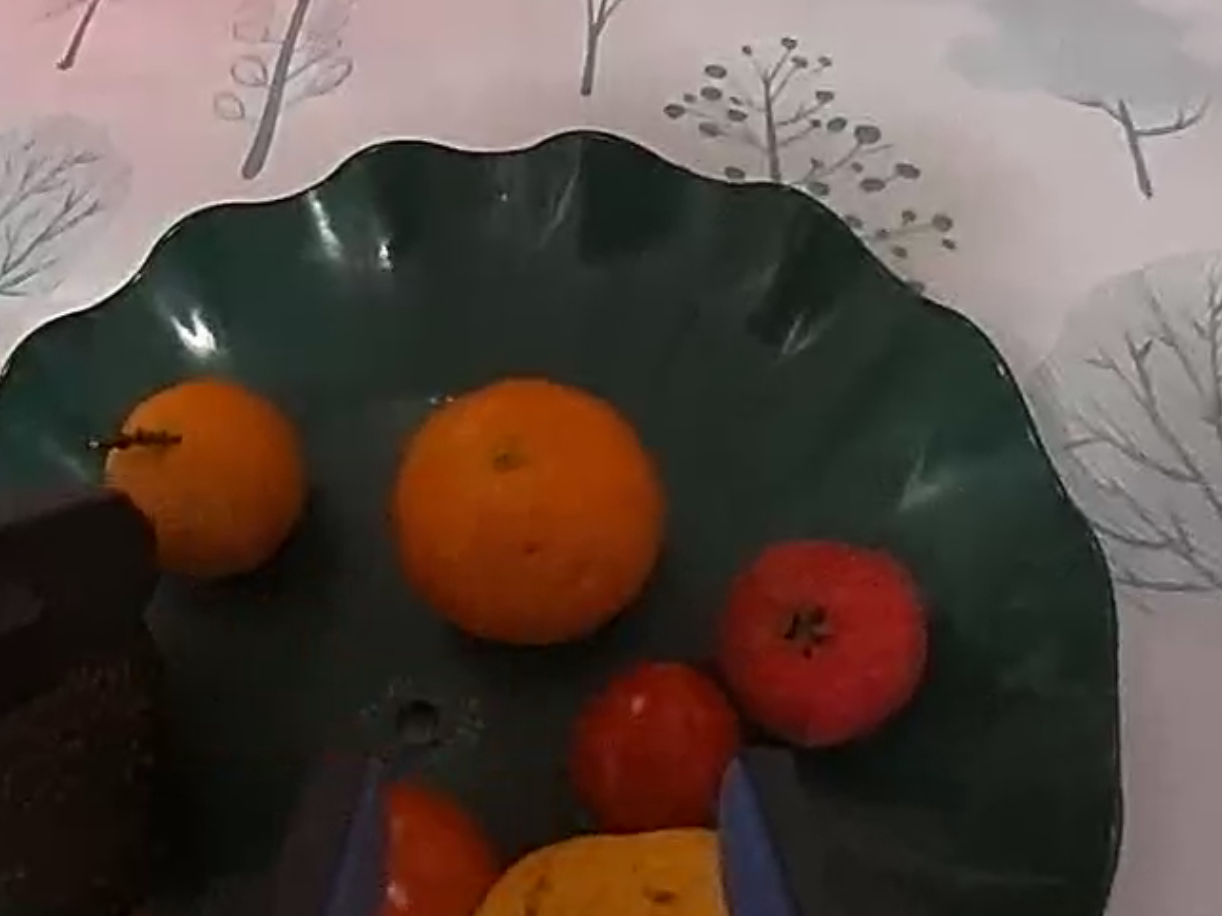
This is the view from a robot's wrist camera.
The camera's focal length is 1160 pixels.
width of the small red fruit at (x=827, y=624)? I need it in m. The small red fruit at (x=827, y=624) measures 0.032 meters across.
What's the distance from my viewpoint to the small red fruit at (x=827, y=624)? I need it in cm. The estimated depth of the small red fruit at (x=827, y=624) from the camera is 17.5 centimeters.
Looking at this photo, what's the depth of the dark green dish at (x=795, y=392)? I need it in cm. Seen from the camera, the dark green dish at (x=795, y=392) lies at a depth of 21.4 centimeters.
